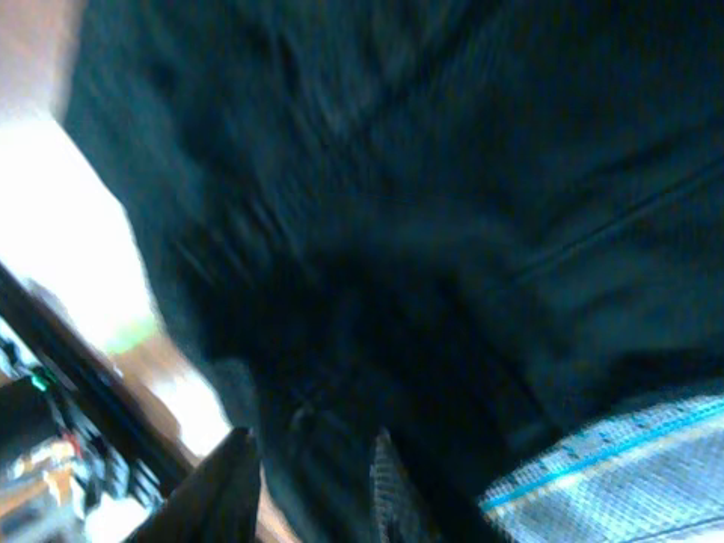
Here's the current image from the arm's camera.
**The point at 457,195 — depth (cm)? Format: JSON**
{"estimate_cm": 14.8}

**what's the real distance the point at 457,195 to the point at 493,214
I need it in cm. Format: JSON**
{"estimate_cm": 1.2}

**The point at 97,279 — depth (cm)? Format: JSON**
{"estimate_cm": 32.7}

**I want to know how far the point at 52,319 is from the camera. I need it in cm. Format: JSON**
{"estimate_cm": 39.6}

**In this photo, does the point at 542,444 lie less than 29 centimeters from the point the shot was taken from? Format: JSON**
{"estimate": true}

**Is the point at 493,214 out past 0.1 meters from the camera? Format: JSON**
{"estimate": true}

